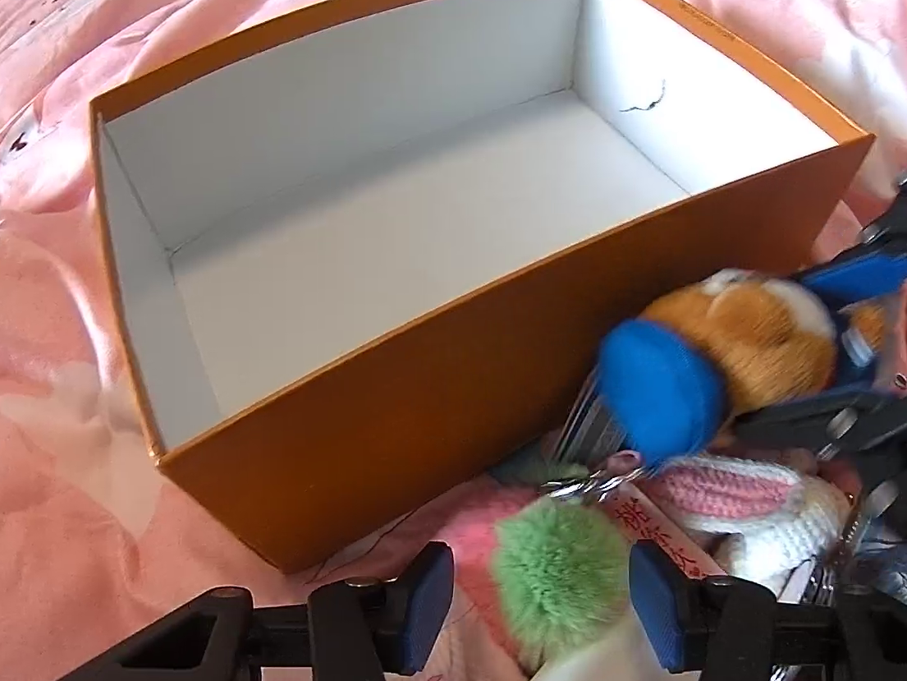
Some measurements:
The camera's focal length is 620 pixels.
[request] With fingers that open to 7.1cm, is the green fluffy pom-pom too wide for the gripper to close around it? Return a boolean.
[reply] False
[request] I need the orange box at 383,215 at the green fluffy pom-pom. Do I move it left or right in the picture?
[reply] Right.
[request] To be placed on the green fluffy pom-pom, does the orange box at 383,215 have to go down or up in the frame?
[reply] Down.
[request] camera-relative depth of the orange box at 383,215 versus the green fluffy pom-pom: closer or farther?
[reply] Farther.
